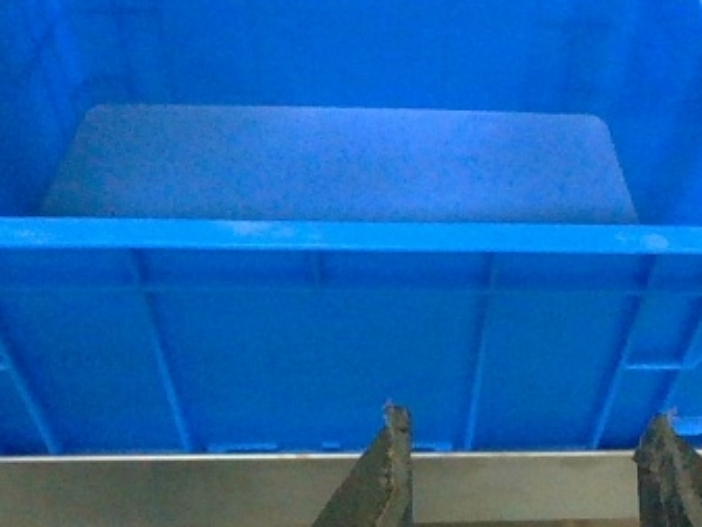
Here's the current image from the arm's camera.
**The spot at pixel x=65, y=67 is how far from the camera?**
600 mm.

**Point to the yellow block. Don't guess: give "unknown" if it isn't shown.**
unknown

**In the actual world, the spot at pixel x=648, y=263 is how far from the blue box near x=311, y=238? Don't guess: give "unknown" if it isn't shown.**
128 mm.

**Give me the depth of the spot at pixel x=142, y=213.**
559 mm.

